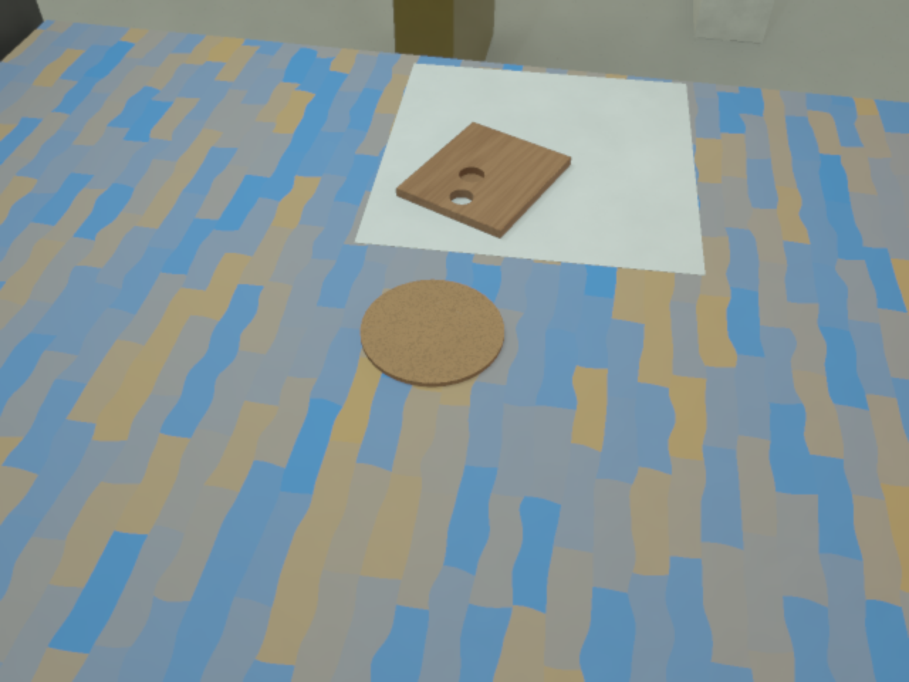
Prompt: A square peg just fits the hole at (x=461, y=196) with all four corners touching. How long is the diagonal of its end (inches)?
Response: 0.8 inches

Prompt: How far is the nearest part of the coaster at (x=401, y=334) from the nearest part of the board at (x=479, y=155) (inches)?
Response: 2.5 inches

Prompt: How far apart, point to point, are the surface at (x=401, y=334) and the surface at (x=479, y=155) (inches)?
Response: 8.4 inches

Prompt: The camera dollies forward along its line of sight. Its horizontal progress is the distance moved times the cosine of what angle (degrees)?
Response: 47 degrees

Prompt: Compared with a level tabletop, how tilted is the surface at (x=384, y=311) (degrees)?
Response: 0 degrees

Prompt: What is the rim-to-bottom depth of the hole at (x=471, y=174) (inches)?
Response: 0.3 inches

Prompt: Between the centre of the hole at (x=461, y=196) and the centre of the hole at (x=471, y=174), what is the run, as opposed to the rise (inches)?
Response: 1.2 inches

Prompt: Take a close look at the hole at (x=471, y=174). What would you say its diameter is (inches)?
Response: 0.8 inches

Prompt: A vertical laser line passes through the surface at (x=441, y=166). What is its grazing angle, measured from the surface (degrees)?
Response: 90 degrees

